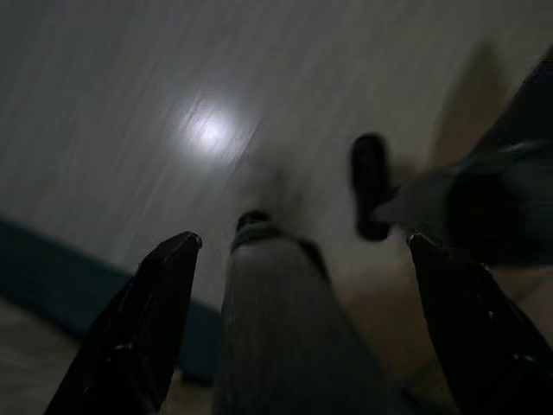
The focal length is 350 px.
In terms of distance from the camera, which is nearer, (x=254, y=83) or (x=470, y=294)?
(x=470, y=294)

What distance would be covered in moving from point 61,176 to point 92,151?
0.069 m

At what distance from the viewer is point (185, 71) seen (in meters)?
0.587

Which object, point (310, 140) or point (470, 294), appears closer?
point (470, 294)

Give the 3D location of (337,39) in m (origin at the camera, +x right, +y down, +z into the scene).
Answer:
(0.098, -0.279, 0.590)

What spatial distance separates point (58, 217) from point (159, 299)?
0.641 m

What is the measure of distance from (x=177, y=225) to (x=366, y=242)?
1.132 ft

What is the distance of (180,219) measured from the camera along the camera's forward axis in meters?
0.623

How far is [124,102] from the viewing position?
1.936 feet

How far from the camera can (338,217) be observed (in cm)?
64.3

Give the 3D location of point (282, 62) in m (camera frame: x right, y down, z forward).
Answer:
(0.006, -0.240, 0.591)

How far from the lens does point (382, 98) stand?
0.614 m

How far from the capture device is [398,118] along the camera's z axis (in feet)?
2.040

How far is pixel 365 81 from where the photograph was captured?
1.990 ft

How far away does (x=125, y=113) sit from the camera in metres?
0.593

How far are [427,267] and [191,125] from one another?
0.557 metres

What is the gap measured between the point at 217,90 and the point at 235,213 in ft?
0.701

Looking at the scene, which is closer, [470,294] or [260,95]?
[470,294]

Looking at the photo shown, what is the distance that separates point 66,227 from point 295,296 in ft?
1.946

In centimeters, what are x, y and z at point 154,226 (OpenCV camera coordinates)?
(-22.1, 3.7, 62.2)

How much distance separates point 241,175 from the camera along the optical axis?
619 mm
